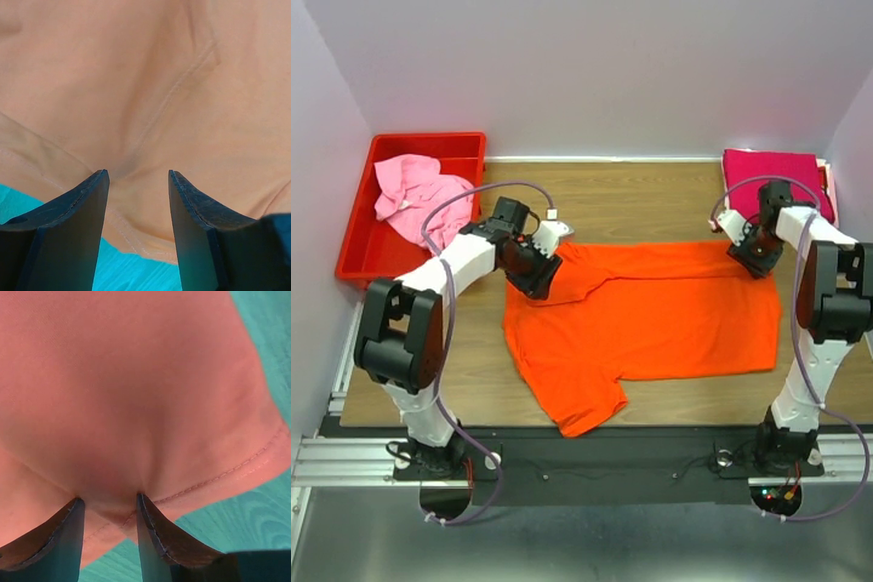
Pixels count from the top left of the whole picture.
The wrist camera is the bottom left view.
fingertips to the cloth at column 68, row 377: 7 cm
